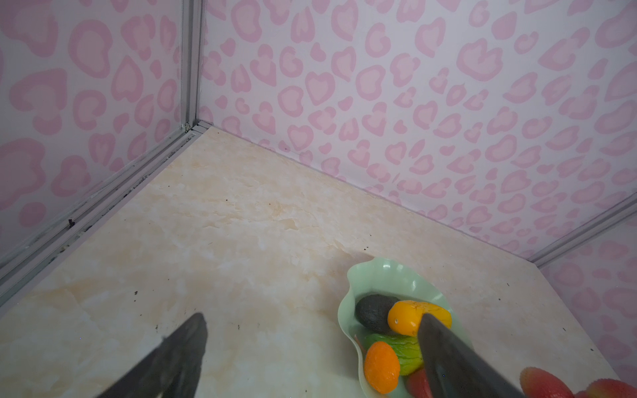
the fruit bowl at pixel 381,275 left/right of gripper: right
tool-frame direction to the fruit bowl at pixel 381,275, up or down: down
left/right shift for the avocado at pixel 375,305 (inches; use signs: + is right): 4
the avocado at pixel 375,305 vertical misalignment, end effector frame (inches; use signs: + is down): 8
